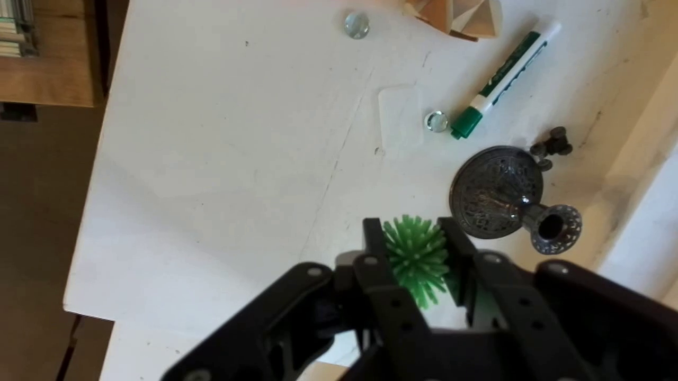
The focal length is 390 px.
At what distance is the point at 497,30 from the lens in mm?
284

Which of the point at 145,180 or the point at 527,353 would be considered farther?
the point at 145,180

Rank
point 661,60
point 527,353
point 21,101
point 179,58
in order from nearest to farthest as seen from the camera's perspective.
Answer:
1. point 527,353
2. point 179,58
3. point 661,60
4. point 21,101

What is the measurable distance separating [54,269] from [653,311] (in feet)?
5.592

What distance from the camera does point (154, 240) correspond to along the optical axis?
333 mm

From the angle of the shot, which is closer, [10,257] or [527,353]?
[527,353]

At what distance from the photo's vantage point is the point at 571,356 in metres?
0.076

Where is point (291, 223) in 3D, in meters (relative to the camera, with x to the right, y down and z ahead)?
(-0.045, 0.027, 0.347)

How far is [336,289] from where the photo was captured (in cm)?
12.0

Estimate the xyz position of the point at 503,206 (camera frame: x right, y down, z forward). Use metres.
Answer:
(0.143, 0.012, 0.345)

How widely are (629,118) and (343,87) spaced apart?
0.272 metres

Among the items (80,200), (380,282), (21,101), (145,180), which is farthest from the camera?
(80,200)

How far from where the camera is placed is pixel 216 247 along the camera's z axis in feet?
1.129

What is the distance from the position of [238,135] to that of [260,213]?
2.78 inches

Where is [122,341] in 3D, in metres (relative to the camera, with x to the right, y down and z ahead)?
(-0.337, 0.226, 0.595)

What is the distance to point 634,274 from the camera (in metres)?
0.349

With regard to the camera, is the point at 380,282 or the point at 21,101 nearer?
the point at 380,282

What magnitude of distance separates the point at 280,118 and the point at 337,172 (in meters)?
0.067

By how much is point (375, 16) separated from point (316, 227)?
0.599ft

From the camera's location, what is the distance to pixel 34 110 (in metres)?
0.521

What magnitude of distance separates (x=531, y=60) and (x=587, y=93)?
0.257ft

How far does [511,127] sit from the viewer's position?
0.352 metres

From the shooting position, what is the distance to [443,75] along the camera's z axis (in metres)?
0.325
